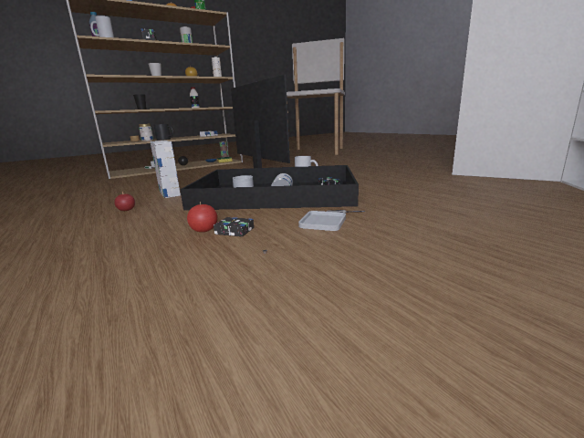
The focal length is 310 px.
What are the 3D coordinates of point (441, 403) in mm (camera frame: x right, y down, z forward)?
(158, 195, 325)

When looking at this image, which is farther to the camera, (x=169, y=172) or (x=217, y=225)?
(x=169, y=172)

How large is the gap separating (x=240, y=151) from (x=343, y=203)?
104.1cm

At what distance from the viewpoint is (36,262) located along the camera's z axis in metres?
0.717

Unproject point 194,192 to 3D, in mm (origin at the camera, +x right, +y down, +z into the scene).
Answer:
(-331, -89, 1050)

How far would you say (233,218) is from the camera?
34.30 inches

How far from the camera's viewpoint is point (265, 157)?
5.288 feet

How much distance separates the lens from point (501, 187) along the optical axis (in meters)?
1.165

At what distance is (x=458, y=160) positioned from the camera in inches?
54.49

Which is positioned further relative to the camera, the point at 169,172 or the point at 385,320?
the point at 169,172

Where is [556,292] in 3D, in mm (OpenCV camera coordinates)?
(434, 121, 506)

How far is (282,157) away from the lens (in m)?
1.461

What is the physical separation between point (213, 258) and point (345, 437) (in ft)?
1.543

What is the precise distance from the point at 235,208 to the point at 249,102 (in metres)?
0.818

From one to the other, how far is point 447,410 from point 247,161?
204.9 centimetres

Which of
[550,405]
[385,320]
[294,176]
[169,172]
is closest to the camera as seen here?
[550,405]

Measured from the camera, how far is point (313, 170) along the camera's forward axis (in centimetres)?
138.4

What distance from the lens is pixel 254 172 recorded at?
1.409 meters

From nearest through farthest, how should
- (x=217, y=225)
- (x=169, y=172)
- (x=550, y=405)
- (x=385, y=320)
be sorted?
(x=550, y=405)
(x=385, y=320)
(x=217, y=225)
(x=169, y=172)

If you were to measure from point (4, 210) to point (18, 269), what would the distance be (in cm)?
73.5

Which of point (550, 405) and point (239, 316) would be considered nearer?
point (550, 405)

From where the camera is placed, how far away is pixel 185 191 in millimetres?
1050

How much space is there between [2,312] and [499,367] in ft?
2.495
